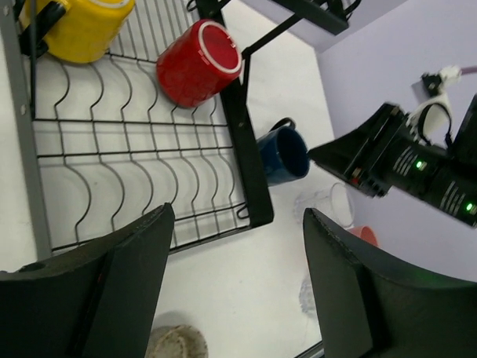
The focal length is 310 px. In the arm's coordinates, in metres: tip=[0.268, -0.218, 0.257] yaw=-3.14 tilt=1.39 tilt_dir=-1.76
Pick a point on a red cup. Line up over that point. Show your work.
Red cup: at (202, 60)
Spot straight below the gripper: (71, 262)
Error right in the image ≈ 0.056 m
Error up in the image ≈ 0.229 m
Image right, in the arm's axes = (cos(yaw), sin(yaw)) = (cos(-3.14), sin(-3.14)) = (-1.000, -0.002)
Image up, in the arm's axes = (-sin(yaw), cos(yaw)) = (0.002, -1.000)
Move = error right * image right + error up * image up = 0.056 * (-1.000, -0.002) + 0.229 * (0.002, -1.000) = (-0.056, -0.229) m
Target = tip + move = (0.268, -0.218) + (-0.056, -0.229) = (0.212, -0.447) m
Distance to move = sqrt((-0.056)^2 + (-0.229)^2) = 0.236 m
Lined up before moving (within 0.02 m)? 0.236 >= 0.02, so no
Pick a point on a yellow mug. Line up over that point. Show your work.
Yellow mug: at (81, 19)
Spot straight below the gripper: (71, 262)
Error right in the image ≈ -0.070 m, after correcting for the viewing angle (in raw pixels, the point is right of the landing spot)
Error up in the image ≈ 0.199 m
Image right, in the arm's axes = (cos(yaw), sin(yaw)) = (cos(-3.14), sin(-3.14)) = (-1.000, -0.002)
Image up, in the arm's axes = (-sin(yaw), cos(yaw)) = (0.002, -1.000)
Move = error right * image right + error up * image up = -0.070 * (-1.000, -0.002) + 0.199 * (0.002, -1.000) = (0.070, -0.199) m
Target = tip + move = (0.268, -0.218) + (0.070, -0.199) = (0.338, -0.417) m
Distance to move = sqrt(0.070^2 + (-0.199)^2) = 0.211 m
Lined up before moving (within 0.02 m)? 0.211 >= 0.02, so no
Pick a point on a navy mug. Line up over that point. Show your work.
Navy mug: at (276, 158)
Spot straight below the gripper: (71, 262)
Error right in the image ≈ 0.223 m
Error up in the image ≈ 0.174 m
Image right, in the arm's axes = (cos(yaw), sin(yaw)) = (cos(-3.14), sin(-3.14)) = (-1.000, -0.002)
Image up, in the arm's axes = (-sin(yaw), cos(yaw)) = (0.002, -1.000)
Move = error right * image right + error up * image up = 0.223 * (-1.000, -0.002) + 0.174 * (0.002, -1.000) = (-0.223, -0.174) m
Target = tip + move = (0.268, -0.218) + (-0.223, -0.174) = (0.045, -0.392) m
Distance to move = sqrt((-0.223)^2 + (-0.174)^2) = 0.283 m
Lined up before moving (within 0.02 m)? 0.283 >= 0.02, so no
